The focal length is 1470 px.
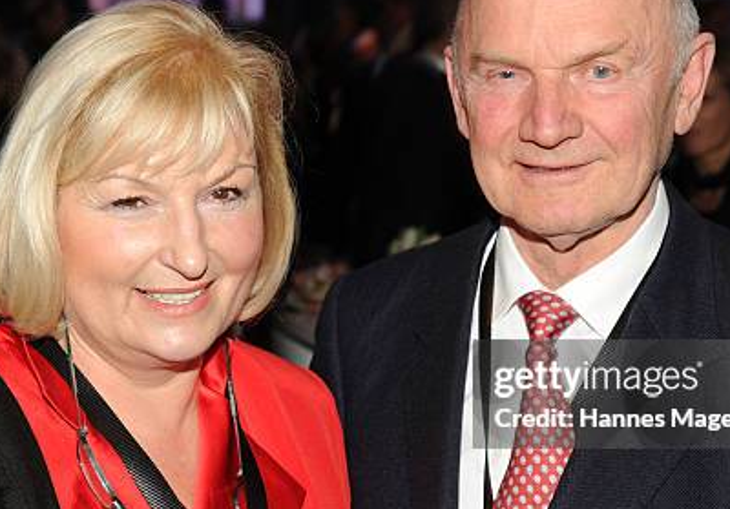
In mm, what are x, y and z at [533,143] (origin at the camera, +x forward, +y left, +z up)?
(1924, -221, 146)

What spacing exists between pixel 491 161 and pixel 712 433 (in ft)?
1.51

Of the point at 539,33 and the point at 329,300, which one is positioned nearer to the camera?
the point at 539,33

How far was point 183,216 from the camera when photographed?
191cm

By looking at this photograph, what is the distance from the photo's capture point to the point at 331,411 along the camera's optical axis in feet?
7.33

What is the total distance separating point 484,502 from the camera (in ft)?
6.45

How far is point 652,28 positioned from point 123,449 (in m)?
0.90

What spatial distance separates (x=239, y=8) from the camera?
1050 cm

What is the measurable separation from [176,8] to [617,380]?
78 cm

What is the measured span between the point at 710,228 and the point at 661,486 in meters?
0.40

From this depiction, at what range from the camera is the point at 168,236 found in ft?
6.28

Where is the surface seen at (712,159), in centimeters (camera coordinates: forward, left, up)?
(462, -109, 30)

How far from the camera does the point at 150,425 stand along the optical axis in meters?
2.04

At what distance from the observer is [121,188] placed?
1880mm

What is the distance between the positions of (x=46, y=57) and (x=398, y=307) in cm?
65

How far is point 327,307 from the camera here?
2.32 m

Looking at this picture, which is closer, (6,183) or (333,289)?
(6,183)

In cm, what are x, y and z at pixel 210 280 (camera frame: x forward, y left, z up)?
(198, 21, -3)

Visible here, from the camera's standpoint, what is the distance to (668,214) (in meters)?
2.05

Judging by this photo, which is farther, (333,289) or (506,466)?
(333,289)

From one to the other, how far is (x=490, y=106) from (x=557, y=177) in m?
0.14
